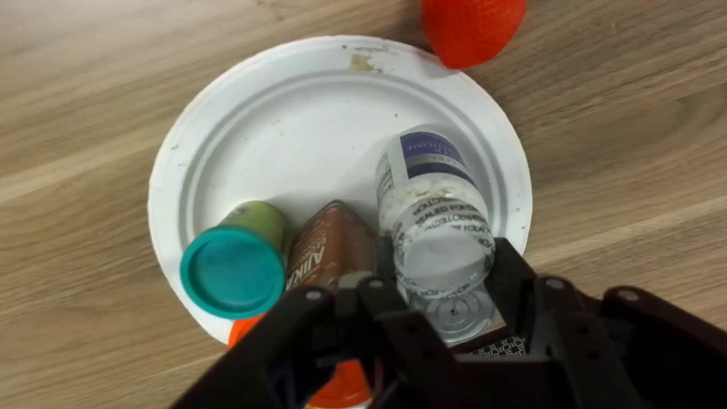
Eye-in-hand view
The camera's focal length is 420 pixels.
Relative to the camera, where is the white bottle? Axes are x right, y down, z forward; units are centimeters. (2.7, 0.1, 16.2)
